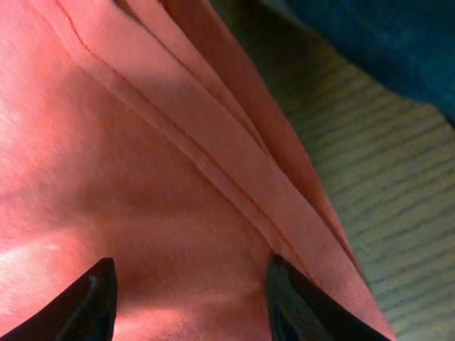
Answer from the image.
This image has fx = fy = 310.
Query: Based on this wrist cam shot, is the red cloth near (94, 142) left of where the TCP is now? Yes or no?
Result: yes
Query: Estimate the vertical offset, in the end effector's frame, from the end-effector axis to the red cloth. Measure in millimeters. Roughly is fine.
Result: The vertical component of the red cloth's offset from the gripper axis, in the wrist image, is 38 millimeters up.
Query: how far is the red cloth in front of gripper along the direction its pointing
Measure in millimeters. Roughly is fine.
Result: Depth-wise, along the approach, the red cloth lies in front of the fingers by 20 millimeters.
